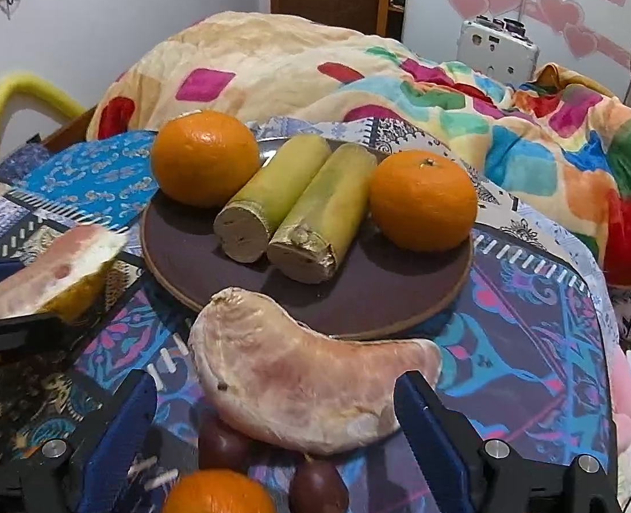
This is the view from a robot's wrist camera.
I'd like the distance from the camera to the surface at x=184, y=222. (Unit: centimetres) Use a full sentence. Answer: Relative to the camera, the surface at x=184, y=222 sits at a depth of 20.4 centimeters.
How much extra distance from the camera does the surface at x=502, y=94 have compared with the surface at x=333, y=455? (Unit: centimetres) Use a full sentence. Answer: The additional distance from the camera to the surface at x=502, y=94, beyond the surface at x=333, y=455, is 67.3 centimeters.
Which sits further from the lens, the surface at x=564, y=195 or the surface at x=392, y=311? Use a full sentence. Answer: Depth comparison of the surface at x=392, y=311 and the surface at x=564, y=195: the farther is the surface at x=564, y=195.
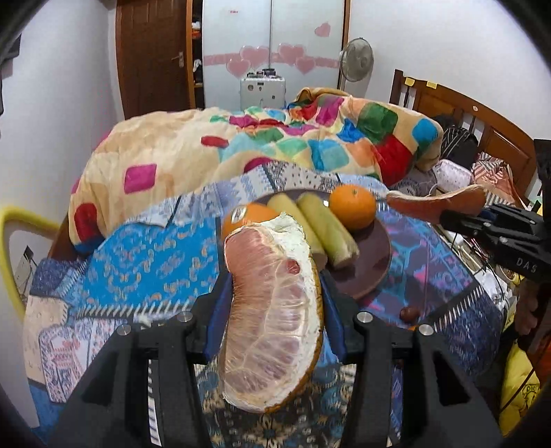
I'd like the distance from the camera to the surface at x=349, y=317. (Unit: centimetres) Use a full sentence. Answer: Relative to the camera, the surface at x=349, y=317 sits at a depth of 7.8 centimeters.
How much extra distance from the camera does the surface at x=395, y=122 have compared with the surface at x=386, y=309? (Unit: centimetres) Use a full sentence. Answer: The additional distance from the camera to the surface at x=395, y=122, beyond the surface at x=386, y=309, is 37.1 centimeters.
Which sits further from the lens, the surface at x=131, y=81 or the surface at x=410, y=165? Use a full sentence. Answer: Depth comparison of the surface at x=410, y=165 and the surface at x=131, y=81: the farther is the surface at x=131, y=81.
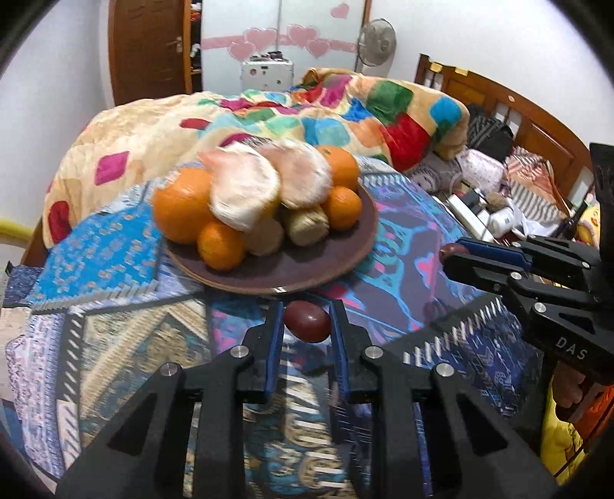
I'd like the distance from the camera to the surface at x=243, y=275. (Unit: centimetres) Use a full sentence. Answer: Relative to the camera, the surface at x=243, y=275 sits at a depth of 16.2 centimeters.
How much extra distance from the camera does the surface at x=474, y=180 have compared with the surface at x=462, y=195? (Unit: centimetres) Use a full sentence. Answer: The additional distance from the camera to the surface at x=474, y=180, beyond the surface at x=462, y=195, is 12.0 centimeters.
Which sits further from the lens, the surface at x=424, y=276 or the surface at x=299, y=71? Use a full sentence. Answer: Depth comparison of the surface at x=299, y=71 and the surface at x=424, y=276: the farther is the surface at x=299, y=71.
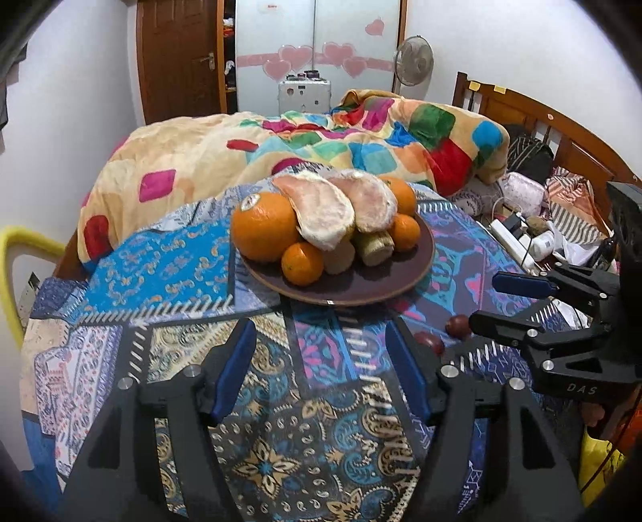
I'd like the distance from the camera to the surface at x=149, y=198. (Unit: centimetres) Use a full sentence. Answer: Relative to the camera, the surface at x=149, y=198 sits at a depth of 41.8 centimeters.
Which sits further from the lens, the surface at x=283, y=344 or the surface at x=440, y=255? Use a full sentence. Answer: Depth comparison of the surface at x=440, y=255 and the surface at x=283, y=344: the farther is the surface at x=440, y=255.
